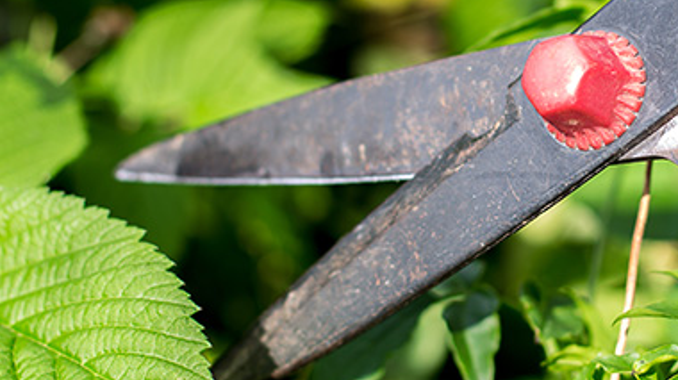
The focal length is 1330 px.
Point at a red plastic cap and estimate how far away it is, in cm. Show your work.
Location: (586, 86)
Edges: (527, 59), (637, 111)
Size in pixels = √((637 − 527)² + (111 − 59)²) = 122 px
Physical size ≈ 3.5 cm
Depth = focal length × physical size ÷ size in pixels = 1330 × 3.5 ÷ 122 = 38.2 cm
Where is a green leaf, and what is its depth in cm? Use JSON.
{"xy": [40, 332], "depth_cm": 39.0}
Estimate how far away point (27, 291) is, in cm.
40.3
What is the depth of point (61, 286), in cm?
39.9
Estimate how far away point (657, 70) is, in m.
0.394
